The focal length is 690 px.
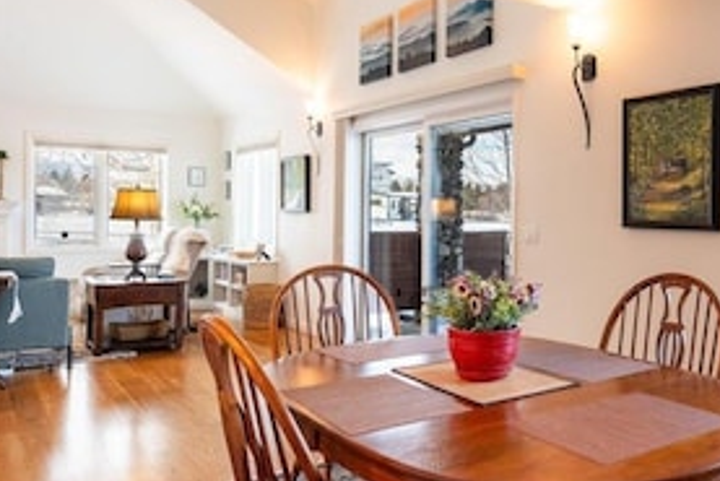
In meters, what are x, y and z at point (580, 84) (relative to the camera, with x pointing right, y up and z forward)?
(1.15, 0.81, 3.39)

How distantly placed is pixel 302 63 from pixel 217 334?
514cm

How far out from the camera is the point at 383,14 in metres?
5.29

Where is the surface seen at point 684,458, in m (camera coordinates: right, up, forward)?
(0.63, -0.43, 1.26)

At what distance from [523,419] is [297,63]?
17.3 feet

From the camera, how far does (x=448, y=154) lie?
4.77 meters

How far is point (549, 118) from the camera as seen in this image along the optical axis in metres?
3.62

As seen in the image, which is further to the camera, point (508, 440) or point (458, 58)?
point (458, 58)

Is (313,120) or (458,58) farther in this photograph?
(313,120)

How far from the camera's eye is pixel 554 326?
12.0 feet

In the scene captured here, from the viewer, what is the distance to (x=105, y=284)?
6.03 metres

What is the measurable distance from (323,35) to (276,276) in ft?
7.58

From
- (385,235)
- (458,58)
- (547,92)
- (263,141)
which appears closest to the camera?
(547,92)

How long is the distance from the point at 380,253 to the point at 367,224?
0.31 meters

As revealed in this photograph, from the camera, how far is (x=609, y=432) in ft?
4.73

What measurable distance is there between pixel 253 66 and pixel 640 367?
5.45 meters

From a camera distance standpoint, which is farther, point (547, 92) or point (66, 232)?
point (66, 232)

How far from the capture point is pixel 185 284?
20.5 feet

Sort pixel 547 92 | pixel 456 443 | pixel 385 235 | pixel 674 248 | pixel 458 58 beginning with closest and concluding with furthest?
pixel 456 443
pixel 674 248
pixel 547 92
pixel 458 58
pixel 385 235

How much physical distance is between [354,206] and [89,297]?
85.7 inches

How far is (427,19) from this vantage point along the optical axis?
4756 mm

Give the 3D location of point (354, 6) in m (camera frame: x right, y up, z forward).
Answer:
(0.00, 1.92, 5.73)

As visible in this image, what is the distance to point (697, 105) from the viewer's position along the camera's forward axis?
276cm
